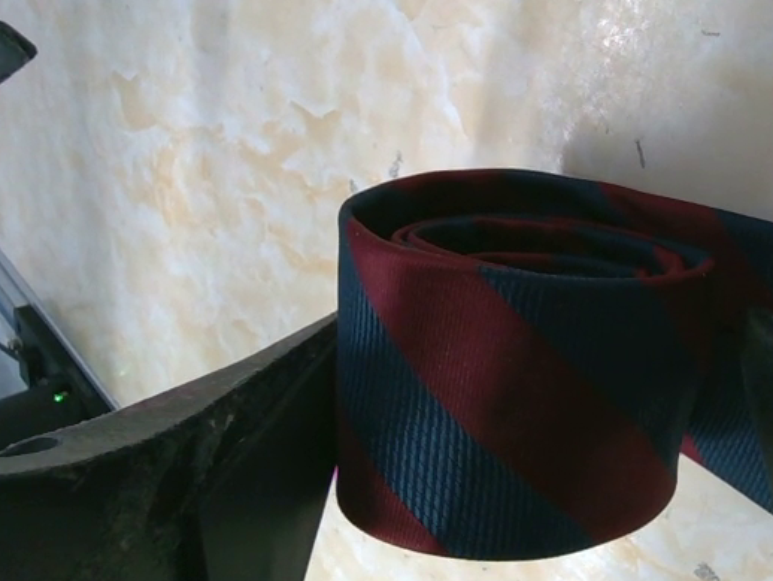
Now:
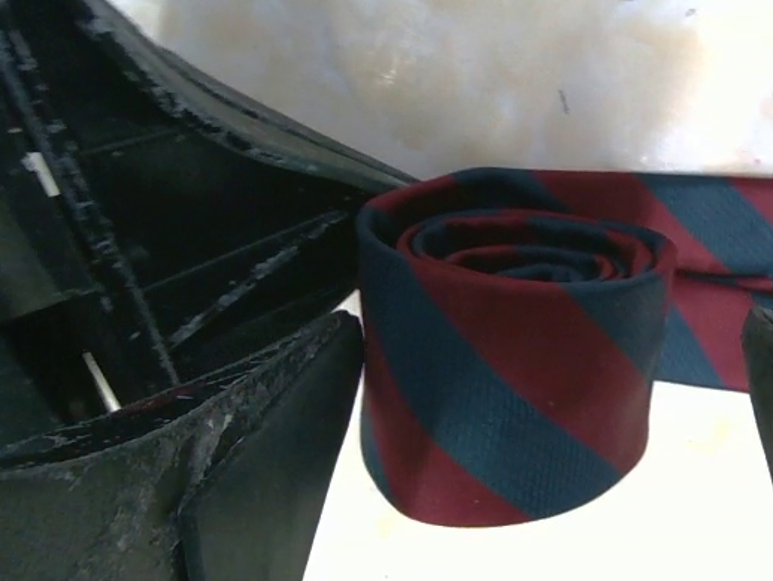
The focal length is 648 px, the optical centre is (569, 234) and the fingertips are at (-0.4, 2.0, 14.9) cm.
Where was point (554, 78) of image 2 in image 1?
[629, 123]
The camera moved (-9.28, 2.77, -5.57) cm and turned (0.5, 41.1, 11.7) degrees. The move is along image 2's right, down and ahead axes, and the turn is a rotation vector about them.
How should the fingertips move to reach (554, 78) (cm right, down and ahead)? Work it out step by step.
Match in image 1: (629, 123)
Lens distortion: small
Without the rotation = (629, 123) rotated by (-0.5, -41.1, -11.7) degrees = (73, 148)
Parallax in x = 73 - 554 = -481 px
Pixels from centre = 73 - 569 = -496 px
Depth = (focal length * move right - pixels from centre * move ahead) / parallax = (648 * (-9.28) - (-496) * (-5.57)) / (-481) = (-6013.44 - 2762.72) / (-481) = -8776.16 / (-481) = 18.2 cm
Right of the camera = (x - centre x) * depth / focal length = (554 - 569) * 18.2 / 648 = -0.4 cm
Down from the camera = (y - centre y) * depth / focal length = (78 - 234) * 18.2 / 648 = -4.4 cm
Offset = (right, down, depth) - fingertips = (-0.4, -4.4, 18.2) - (-0.4, 2.0, 14.9) = (0.0, -6.4, 3.3) cm
Between the fingers? no
